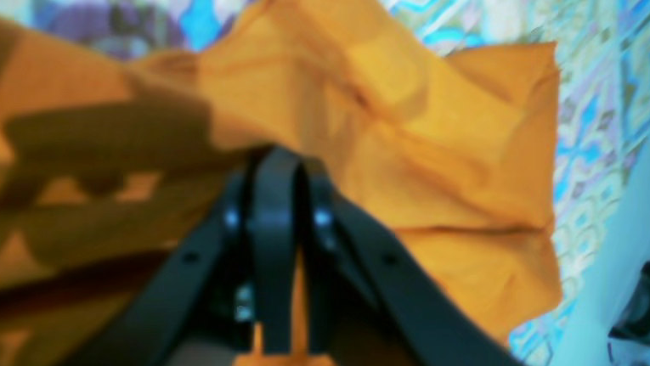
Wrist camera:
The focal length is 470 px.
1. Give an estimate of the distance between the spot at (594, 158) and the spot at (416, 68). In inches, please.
8
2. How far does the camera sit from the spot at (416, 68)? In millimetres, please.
175
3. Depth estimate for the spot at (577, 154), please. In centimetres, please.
30
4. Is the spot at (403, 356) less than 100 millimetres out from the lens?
Yep.
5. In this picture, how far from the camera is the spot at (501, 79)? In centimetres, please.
21
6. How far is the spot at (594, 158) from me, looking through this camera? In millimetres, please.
314
